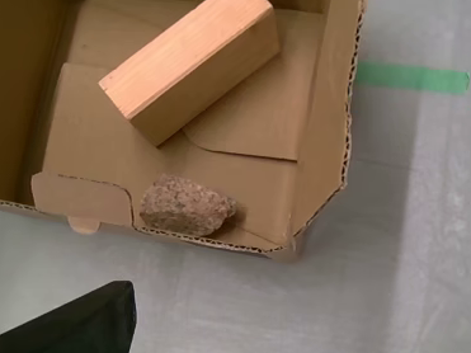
- The rock width? Roughly is fine. Don't use digits.
- Four centimetres
- Not the length, the width: how wide is the wooden block? Roughly is fine. Don't use digits.
- Six centimetres
- Tell me how far into the scene the wooden block sits, measured from the camera. Roughly is fine. Don't use digits.
- Thirty-three centimetres
- Quick one: the wooden block or the rock, which is bigger?
- The wooden block
